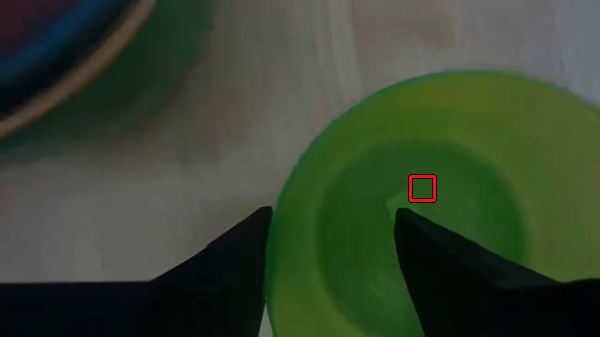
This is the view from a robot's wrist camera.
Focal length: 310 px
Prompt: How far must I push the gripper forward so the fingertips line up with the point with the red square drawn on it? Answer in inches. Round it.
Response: 1 inch or so.

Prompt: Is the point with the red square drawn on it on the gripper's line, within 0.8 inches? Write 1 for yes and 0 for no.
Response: 0

